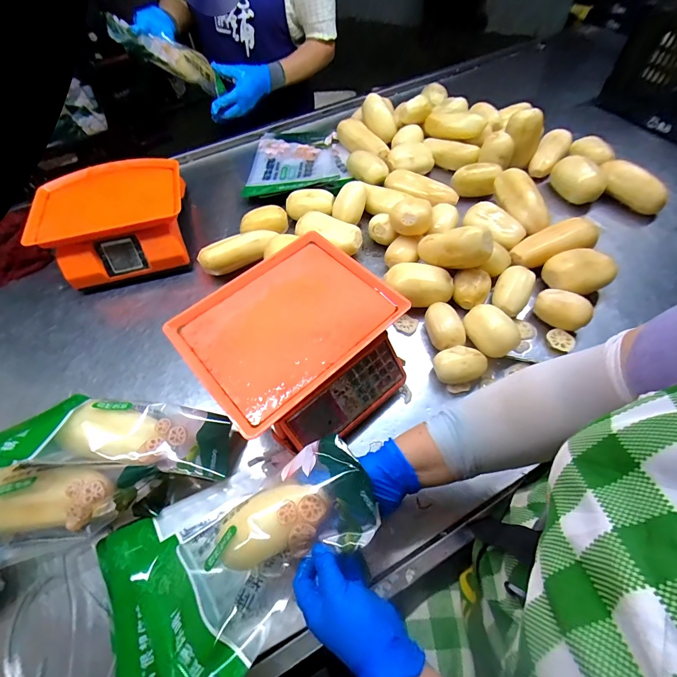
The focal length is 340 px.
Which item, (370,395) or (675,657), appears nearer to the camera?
(675,657)

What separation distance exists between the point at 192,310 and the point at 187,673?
42.1 cm

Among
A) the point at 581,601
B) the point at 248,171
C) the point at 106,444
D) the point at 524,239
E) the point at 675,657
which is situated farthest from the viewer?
the point at 248,171

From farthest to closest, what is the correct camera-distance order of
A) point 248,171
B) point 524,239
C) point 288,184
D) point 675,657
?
point 248,171
point 288,184
point 524,239
point 675,657

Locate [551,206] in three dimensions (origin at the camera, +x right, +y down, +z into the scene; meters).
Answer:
(0.523, -0.324, 0.825)

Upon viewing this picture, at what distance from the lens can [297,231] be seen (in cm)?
71.4

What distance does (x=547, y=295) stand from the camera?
0.605 meters

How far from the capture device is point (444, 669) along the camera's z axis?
0.379m

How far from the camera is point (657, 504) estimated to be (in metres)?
0.181

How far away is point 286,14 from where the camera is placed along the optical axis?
2.905 ft

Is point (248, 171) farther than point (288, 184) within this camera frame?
Yes

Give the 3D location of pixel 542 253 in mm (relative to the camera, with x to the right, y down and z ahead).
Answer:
(403, -167, 662)

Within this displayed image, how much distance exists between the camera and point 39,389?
57.6 cm

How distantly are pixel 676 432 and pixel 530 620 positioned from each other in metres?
0.141

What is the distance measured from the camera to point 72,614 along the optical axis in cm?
42.3

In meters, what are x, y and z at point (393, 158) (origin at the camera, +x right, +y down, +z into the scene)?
(0.136, -0.444, 0.827)

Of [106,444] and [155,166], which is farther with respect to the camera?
[155,166]

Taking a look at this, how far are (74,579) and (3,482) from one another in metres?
0.160

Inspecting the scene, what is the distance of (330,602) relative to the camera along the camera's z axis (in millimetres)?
325

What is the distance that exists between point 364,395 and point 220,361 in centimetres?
21.8

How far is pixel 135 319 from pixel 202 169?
0.488m

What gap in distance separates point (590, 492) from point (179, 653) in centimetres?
41.0

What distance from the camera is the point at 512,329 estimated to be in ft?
1.884
